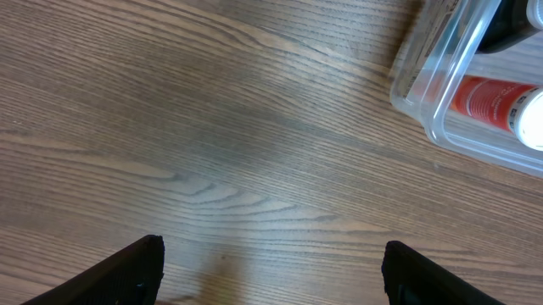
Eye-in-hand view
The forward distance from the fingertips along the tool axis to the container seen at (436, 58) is 12.9 cm.
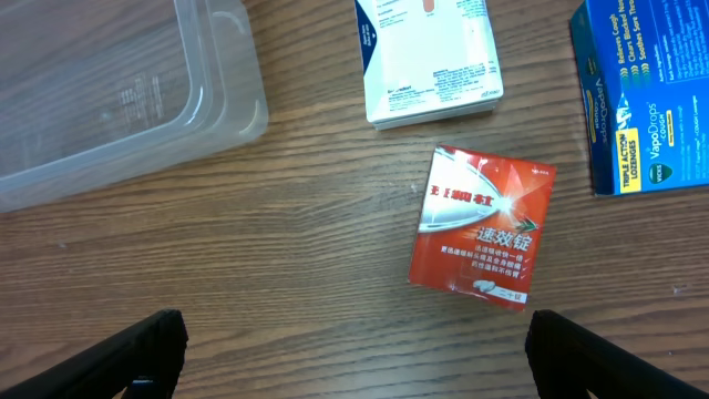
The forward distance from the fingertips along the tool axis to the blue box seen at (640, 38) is 13.8 cm.
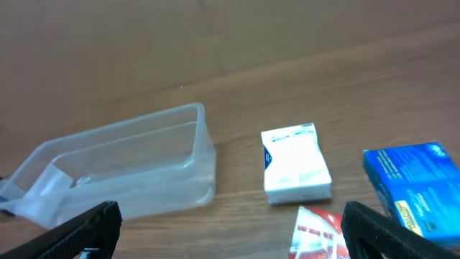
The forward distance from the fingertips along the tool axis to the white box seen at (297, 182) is 15.8 cm.
